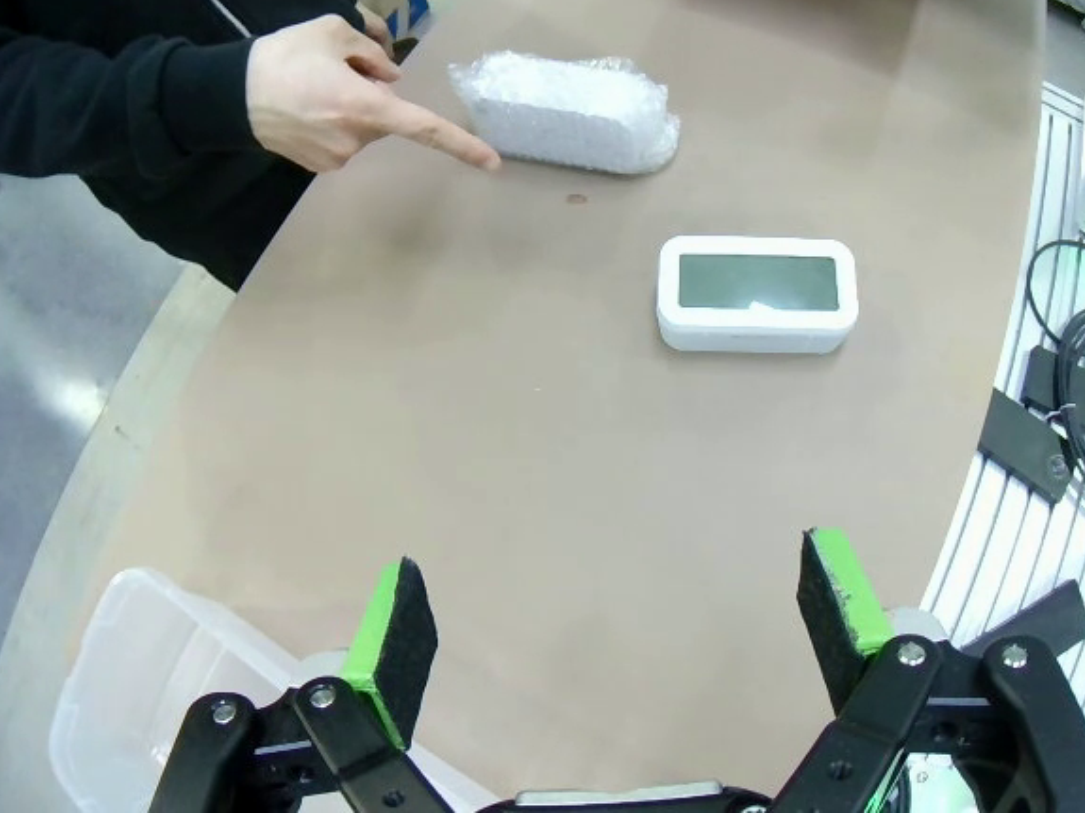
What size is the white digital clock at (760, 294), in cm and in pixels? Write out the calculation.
True size ≈ 13.6 cm
Opposite edges: (657, 294), (855, 294)
Size in pixels = 855 − 657 = 198 px
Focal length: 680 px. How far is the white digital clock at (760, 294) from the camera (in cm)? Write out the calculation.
Depth = focal length × true size / size in pixels = 680 × 13.6 / 198 = 46.7 cm
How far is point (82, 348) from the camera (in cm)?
161.0
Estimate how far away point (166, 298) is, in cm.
161.6
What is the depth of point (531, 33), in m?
0.611
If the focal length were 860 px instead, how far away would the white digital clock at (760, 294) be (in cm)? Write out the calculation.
Depth = focal length × true size / size in pixels = 860 × 13.6 / 198 = 59.1 cm
